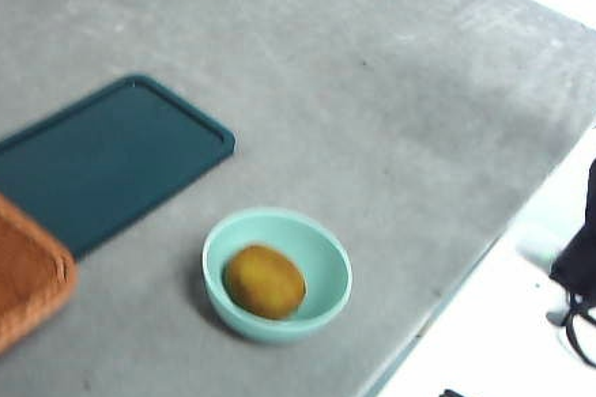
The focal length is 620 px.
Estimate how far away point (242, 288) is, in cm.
49.5
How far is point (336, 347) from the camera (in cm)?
51.2
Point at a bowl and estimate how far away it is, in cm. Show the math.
Pixel: (289, 233)
Endpoints: (204, 275), (351, 275)
Span in pixels = 351 − 204 = 147 px
True span ≈ 11.9 cm
Distance = focal length × true span ÷ span in pixels = 620 × 11.9 ÷ 147 = 50.2 cm
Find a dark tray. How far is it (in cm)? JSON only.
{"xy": [89, 169], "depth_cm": 60.2}
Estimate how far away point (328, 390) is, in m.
0.48
